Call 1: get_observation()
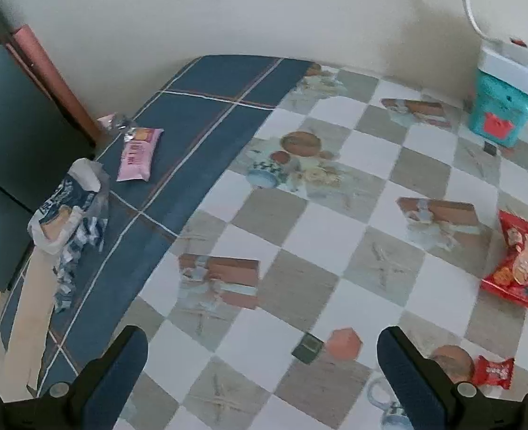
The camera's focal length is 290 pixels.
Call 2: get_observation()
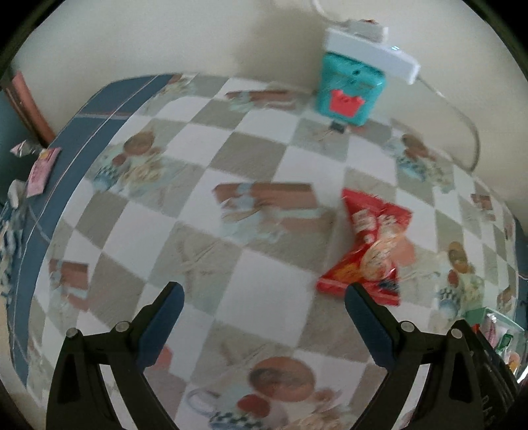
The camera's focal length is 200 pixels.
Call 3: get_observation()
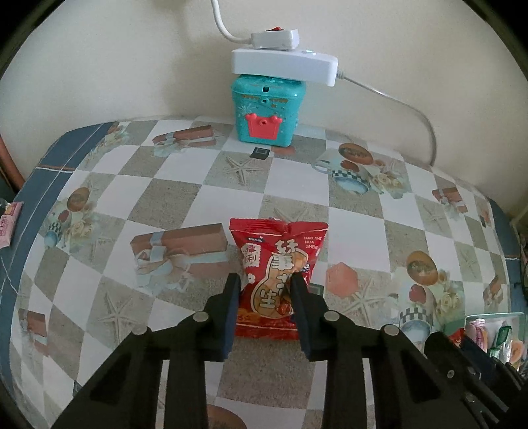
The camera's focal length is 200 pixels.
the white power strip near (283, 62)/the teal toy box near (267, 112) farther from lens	The teal toy box
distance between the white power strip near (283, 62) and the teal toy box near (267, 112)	6.1 cm
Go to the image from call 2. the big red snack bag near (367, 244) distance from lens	12.2 cm
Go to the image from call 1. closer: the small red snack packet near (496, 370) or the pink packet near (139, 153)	The small red snack packet
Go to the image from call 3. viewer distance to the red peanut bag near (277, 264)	12.1 cm
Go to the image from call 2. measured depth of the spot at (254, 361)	12.8 cm
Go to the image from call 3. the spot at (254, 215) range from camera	18.6 cm
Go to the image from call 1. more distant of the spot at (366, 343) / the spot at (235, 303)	The spot at (235, 303)
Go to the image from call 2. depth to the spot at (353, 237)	16.9 cm
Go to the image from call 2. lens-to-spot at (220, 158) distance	19.8 cm
